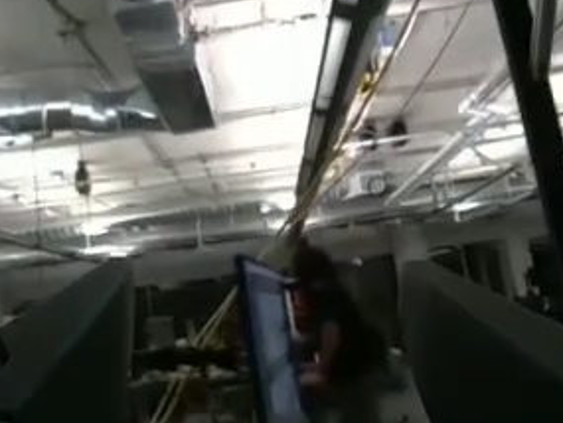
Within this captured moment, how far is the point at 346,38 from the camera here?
233.4 cm

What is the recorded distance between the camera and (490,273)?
5.679 metres

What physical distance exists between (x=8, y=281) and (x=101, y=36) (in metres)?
2.698

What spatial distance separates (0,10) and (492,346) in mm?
3564

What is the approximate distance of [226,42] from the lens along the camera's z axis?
3574mm

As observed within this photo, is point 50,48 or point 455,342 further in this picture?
point 50,48

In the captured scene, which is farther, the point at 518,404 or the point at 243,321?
the point at 243,321

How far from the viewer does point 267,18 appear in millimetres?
3395

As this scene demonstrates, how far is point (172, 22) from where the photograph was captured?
9.483ft

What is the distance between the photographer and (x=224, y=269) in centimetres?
565.5

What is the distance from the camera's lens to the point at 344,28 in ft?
7.397

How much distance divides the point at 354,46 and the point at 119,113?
80.34 inches

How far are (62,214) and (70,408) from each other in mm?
5597

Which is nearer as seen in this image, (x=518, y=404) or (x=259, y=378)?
(x=518, y=404)

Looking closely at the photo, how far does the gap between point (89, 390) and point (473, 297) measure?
0.172ft

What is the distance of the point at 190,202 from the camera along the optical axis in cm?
567.8

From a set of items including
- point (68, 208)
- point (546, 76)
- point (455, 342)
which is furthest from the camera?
point (68, 208)

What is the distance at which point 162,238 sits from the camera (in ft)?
18.407

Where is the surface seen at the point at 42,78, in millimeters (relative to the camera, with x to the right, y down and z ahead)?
(-1503, -837, 3842)

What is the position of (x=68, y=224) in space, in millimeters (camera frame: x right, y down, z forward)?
(-1847, 110, 5379)

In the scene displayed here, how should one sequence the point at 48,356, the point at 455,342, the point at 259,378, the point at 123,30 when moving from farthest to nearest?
the point at 123,30
the point at 259,378
the point at 455,342
the point at 48,356

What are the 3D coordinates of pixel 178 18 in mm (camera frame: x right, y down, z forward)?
(-475, -886, 2865)

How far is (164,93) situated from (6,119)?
0.990m
